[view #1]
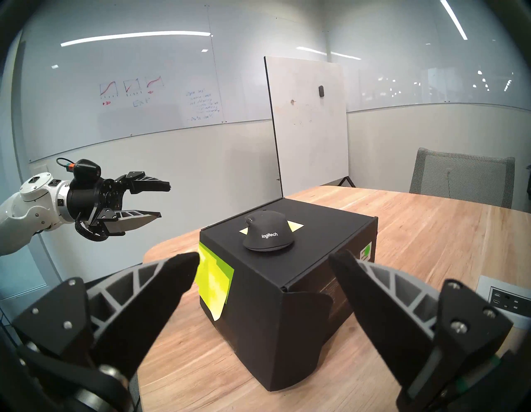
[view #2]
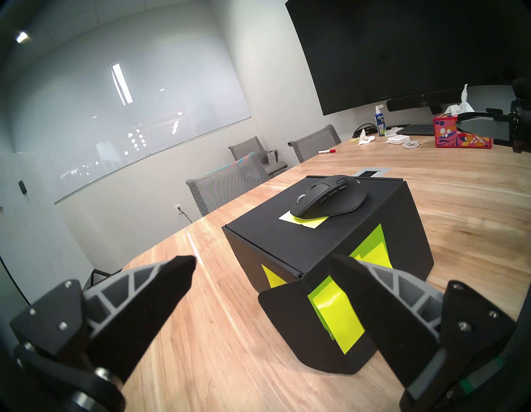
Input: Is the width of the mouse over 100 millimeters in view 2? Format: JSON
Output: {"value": false}
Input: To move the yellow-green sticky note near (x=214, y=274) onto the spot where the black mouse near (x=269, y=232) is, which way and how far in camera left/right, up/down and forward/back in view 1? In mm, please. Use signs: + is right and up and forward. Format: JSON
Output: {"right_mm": 85, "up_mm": 74, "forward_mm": -52}
